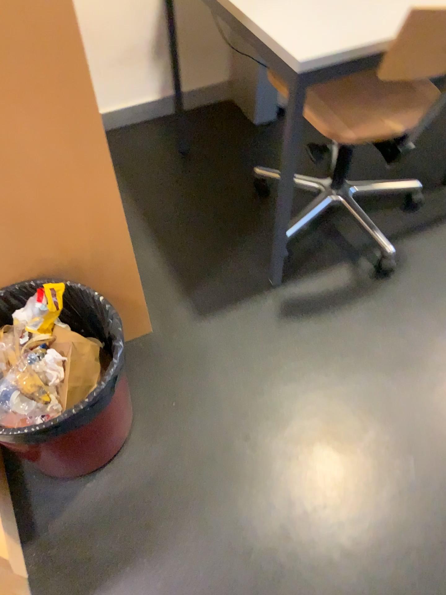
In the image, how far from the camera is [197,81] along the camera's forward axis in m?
2.11

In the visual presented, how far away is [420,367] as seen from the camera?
138 cm

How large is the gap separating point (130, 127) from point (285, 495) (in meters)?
1.57

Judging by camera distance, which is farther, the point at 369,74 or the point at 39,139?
the point at 369,74

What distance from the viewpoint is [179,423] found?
1.29 metres

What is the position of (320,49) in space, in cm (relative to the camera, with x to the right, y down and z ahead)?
(20, -50, 102)

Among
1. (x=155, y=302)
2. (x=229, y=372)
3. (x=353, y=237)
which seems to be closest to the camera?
(x=229, y=372)

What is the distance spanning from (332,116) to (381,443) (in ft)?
2.85

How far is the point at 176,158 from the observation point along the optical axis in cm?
197

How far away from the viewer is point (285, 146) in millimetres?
1194

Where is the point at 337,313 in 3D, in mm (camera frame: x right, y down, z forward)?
(348, 68, 1496)

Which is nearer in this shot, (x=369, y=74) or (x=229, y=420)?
(x=229, y=420)

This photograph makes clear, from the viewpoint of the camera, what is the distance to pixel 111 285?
1.25 m

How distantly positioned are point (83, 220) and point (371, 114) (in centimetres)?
82

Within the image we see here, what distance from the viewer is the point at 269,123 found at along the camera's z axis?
2.08 metres

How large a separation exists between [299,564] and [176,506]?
1.00ft

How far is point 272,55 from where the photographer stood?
41.3 inches

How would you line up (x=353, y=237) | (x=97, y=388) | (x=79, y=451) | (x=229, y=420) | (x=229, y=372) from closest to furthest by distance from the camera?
(x=97, y=388) < (x=79, y=451) < (x=229, y=420) < (x=229, y=372) < (x=353, y=237)

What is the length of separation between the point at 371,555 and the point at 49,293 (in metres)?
0.92

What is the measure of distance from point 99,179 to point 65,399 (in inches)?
18.0

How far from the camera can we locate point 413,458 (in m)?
1.22

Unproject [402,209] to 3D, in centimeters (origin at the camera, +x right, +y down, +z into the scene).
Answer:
(66, -30, 180)

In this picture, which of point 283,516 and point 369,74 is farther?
point 369,74
